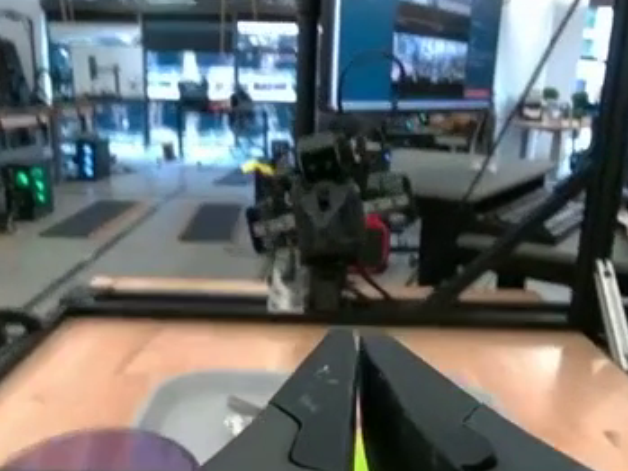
Range to the point at x=531, y=306? Use a full sentence.
Answer: The camera's distance to the point at x=531, y=306 comes out to 88.5 cm.
Nearer to camera: the point at x=35, y=259, or the point at x=209, y=157? Use a full sentence.
Answer: Of the point at x=35, y=259 and the point at x=209, y=157, the shallower in depth is the point at x=35, y=259.
At what distance from the camera does the point at x=526, y=333 appear? Use a full sentence.
Answer: The point at x=526, y=333 lies at roughly 82.4 cm from the camera.
How far from the camera would you say the point at x=287, y=200 is? Use a full sentence.
Answer: In this image, the depth of the point at x=287, y=200 is roughly 66.4 cm.
What depth would a depth sensor at the camera report for the point at x=454, y=392? Use a full sentence.
Answer: By my estimate, the point at x=454, y=392 is 7.6 cm from the camera.
Give me the range from the camera to the point at x=204, y=121. Use a full sentence.
Answer: The distance between the lens and the point at x=204, y=121 is 576.5 cm.
The point at x=454, y=392 is how far from the point at x=204, y=121? Use a full sentence.
Answer: The 3D distance between the point at x=204, y=121 and the point at x=454, y=392 comes to 590.6 cm.
